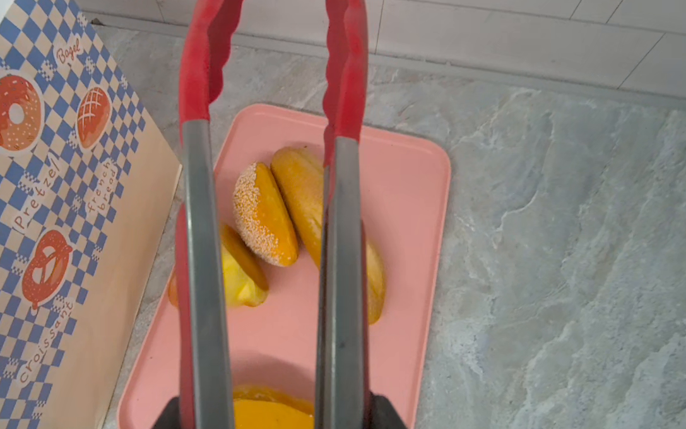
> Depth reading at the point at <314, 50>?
~58.1 centimeters.
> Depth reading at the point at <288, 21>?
~58.5 centimeters.
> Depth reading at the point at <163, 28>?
~58.8 centimeters.
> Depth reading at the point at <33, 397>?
~29.5 centimeters.
